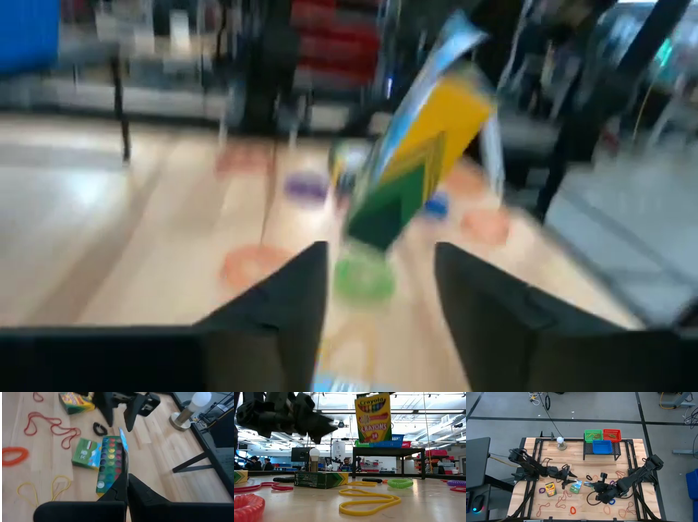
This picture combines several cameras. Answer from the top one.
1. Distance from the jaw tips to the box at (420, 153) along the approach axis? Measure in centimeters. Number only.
6.3
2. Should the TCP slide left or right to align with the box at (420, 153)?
right
